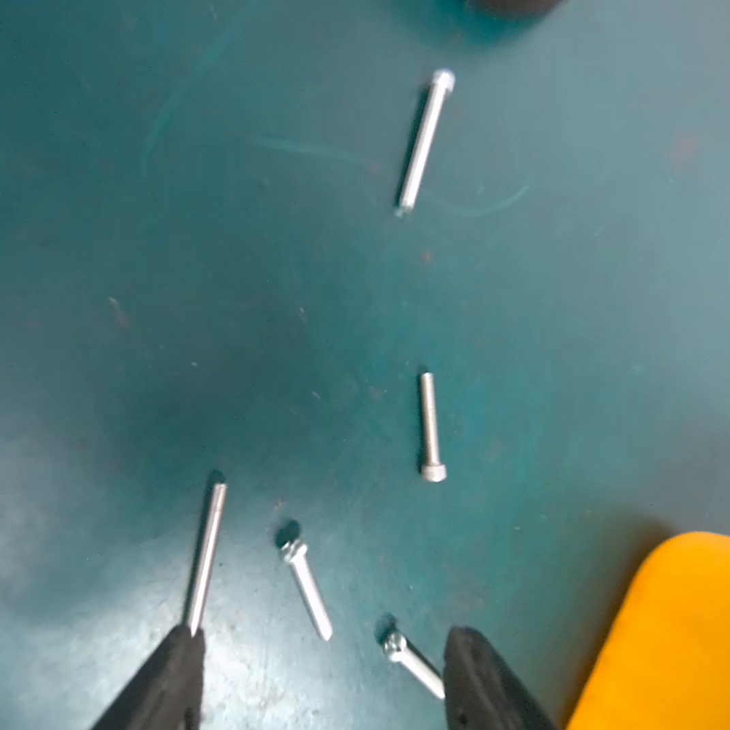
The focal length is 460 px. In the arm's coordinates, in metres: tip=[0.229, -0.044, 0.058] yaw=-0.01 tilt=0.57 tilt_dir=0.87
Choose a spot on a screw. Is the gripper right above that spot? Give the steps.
Screw: pixel (294, 552)
Where the gripper would land: (266, 566)
Offset right in the picture ≈ 0.008 m
Offset up in the picture ≈ 0.004 m
Picture right, in the arm's axes = (cos(yaw), sin(yaw)) = (cos(-0.01), sin(-0.01)) = (1.000, -0.010)
Picture up, in the arm's axes = (-sin(yaw), cos(yaw)) = (0.010, 1.000)
Move = offset right × picture right + offset up × picture up = 0.008 × (1.000, -0.010) + 0.004 × (0.010, 1.000) = (0.008, 0.004) m
New position = tip + move = (0.229, -0.044) + (0.008, 0.004) = (0.237, -0.040) m
Distance to move = √(0.008² + 0.004²) = 0.009 m
Lined up (within 0.02 m)? 0.009 < 0.02, so yes
